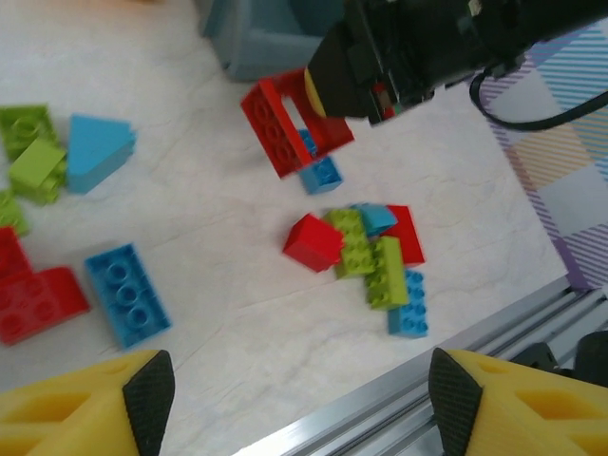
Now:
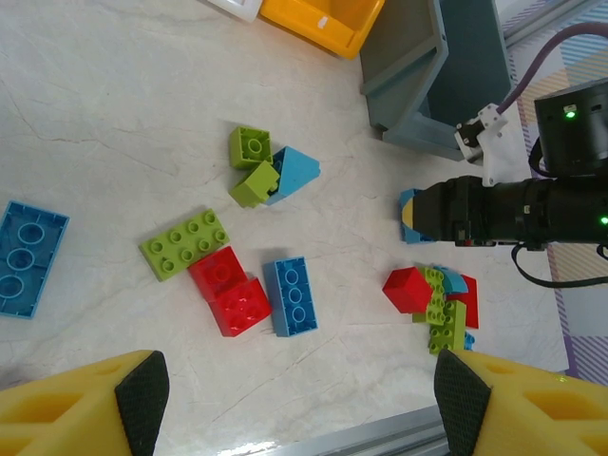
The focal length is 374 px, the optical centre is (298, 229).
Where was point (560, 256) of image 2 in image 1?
[526, 154]
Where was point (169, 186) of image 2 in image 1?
out of view
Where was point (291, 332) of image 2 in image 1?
[131, 341]
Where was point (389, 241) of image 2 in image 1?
[279, 194]
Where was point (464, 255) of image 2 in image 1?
[390, 183]
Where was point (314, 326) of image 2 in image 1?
[167, 324]
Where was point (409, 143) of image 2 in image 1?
[268, 72]
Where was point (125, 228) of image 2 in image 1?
out of view
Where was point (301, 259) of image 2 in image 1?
[128, 247]
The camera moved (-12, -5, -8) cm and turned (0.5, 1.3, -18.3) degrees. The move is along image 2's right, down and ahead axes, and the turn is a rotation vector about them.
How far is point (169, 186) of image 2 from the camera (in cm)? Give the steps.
In image 1: out of view, so can't triangulate
Depth by eye ≈ 29.6 cm
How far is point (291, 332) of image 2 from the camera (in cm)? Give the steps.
In image 1: (131, 341)
Lens distortion: small
Without the rotation = (131, 341) rotated by (-0.5, -1.3, 18.3) degrees = (93, 285)
Parallax in x = 93 − 291 = -198 px
Pixels from centre = 93 − 298 = -205 px
Depth = (focal length × move right − pixels from centre × move ahead) ÷ parallax = (374 × (-12) − (-205) × (-8)) ÷ (-198) = (-4488 − 1640) ÷ (-198) = -6128 ÷ (-198) = 30.9 cm
